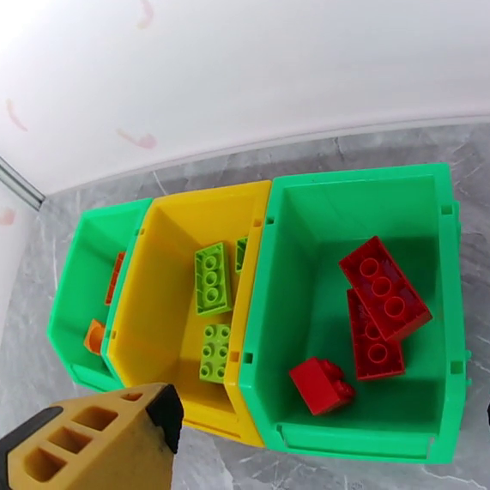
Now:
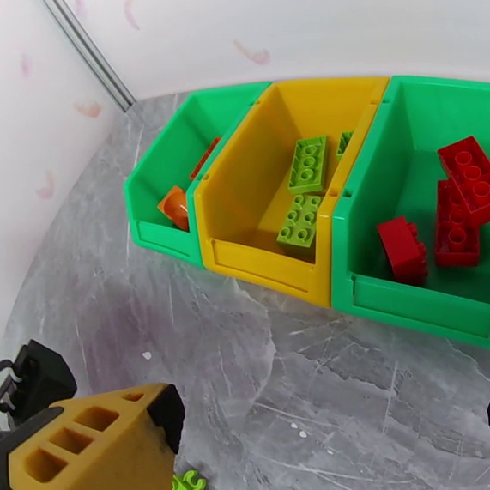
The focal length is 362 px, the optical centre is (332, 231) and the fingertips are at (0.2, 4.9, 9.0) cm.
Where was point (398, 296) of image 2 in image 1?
[330, 439]
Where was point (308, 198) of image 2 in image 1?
[218, 328]
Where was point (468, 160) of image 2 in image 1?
[375, 270]
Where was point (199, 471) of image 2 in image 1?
out of view
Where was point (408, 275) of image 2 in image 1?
[334, 409]
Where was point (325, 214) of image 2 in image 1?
[232, 381]
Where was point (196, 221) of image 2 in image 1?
[119, 378]
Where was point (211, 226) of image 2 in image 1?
[134, 377]
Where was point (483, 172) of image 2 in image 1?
[393, 283]
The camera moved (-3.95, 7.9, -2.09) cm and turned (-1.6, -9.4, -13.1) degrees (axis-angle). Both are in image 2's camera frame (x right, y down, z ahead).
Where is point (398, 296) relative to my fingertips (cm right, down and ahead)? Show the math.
Match in image 1: (330, 439)
Lens distortion: too large to triangulate
Depth ≈ 21.2 cm
Right of the camera ≈ 4.0 cm
Down from the camera ≈ 3.9 cm
Offset = (right, down, depth) - fingertips = (4.0, 3.9, 21.2) - (0.2, 4.9, 9.0) = (3.8, -1.0, 12.2) cm
Is that point where the fingertips would close? no
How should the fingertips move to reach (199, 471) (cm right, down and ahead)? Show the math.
Match in image 1: out of view, so can't triangulate
Depth ≈ 22.3 cm
Right of the camera ≈ -10.7 cm
Down from the camera ≈ 19.4 cm
Offset = (right, down, depth) - fingertips = (-10.7, 19.4, 22.3) - (0.2, 4.9, 9.0) = (-10.9, 14.5, 13.3) cm
Is that point where the fingertips would close? no
